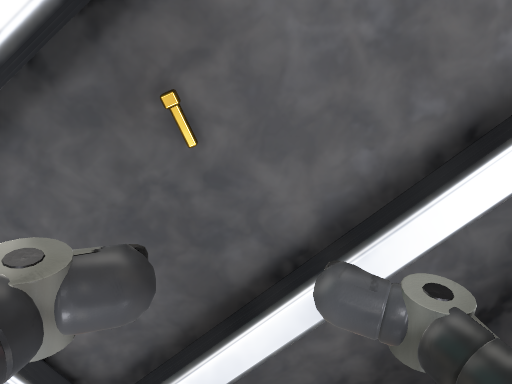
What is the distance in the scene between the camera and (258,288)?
468 mm

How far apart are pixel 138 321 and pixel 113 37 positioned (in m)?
0.294

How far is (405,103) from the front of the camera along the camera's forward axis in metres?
0.402

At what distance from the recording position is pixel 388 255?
1.320 feet

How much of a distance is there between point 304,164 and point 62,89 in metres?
0.230

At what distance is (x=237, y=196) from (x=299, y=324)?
13.9 cm

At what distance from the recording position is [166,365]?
1.560 feet

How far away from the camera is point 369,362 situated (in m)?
0.511

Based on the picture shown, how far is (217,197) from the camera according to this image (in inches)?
16.88

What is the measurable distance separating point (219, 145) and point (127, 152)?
0.087 m

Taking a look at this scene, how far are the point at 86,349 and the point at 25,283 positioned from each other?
428mm

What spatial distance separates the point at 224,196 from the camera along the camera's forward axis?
0.429 m

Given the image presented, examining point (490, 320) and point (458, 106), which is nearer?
point (458, 106)

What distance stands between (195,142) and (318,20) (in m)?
0.151

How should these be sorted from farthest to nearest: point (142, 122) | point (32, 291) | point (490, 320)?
1. point (490, 320)
2. point (142, 122)
3. point (32, 291)

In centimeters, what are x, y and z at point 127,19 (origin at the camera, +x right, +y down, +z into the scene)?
(-10.8, -14.6, 36.8)

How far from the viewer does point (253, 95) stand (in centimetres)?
39.4

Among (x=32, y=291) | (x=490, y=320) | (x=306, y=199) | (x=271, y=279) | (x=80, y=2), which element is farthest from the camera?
(x=490, y=320)

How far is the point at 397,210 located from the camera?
40.4 centimetres

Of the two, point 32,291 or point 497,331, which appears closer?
point 32,291

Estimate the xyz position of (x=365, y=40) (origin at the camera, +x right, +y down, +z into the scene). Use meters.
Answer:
(0.096, -0.132, 0.381)

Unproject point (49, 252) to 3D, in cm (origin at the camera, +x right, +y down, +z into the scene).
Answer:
(-5.9, 1.7, 12.5)

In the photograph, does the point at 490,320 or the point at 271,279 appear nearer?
the point at 271,279
